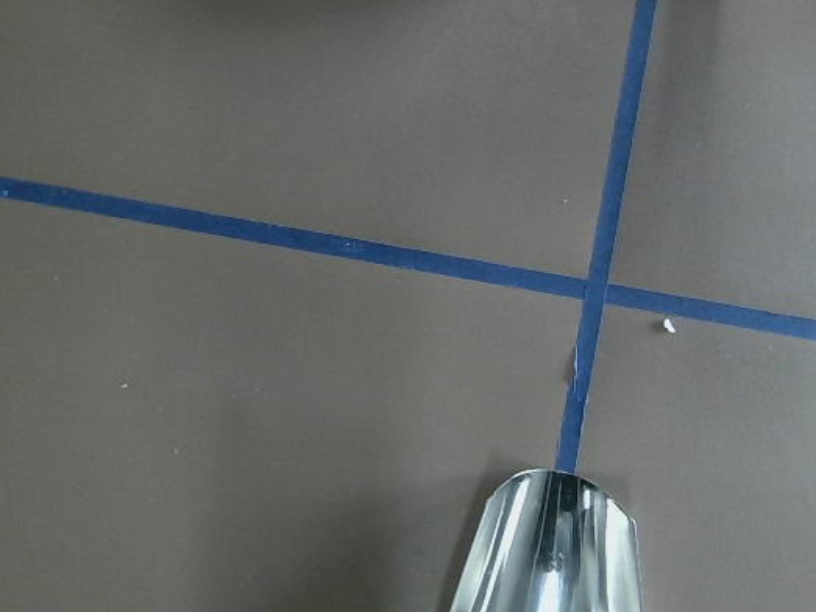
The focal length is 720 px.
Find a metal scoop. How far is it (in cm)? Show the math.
Position in the image: (546, 611)
Edge pixels: (461, 579), (638, 579)
Apparent span = 638 − 461 = 177 px
Actual span ≈ 8.4 cm
Distance = focal length × actual span / apparent span = 720 × 8.4 / 177 = 34.2 cm
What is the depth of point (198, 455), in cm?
34.3
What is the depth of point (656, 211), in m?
0.357
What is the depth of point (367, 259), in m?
0.350
